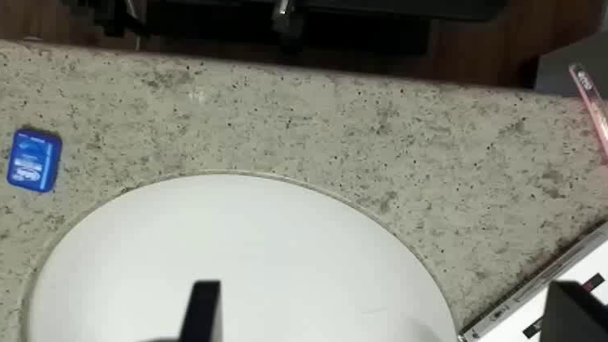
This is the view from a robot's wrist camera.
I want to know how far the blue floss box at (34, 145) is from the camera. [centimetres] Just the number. 53.7
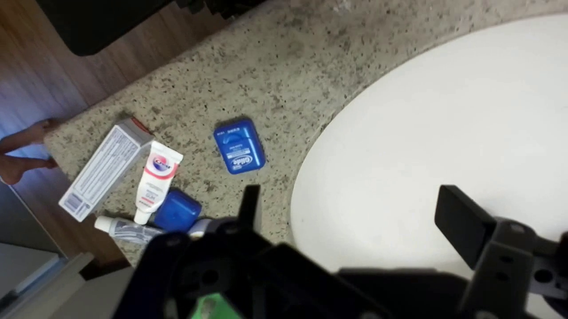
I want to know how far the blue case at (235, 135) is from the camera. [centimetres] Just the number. 32.9
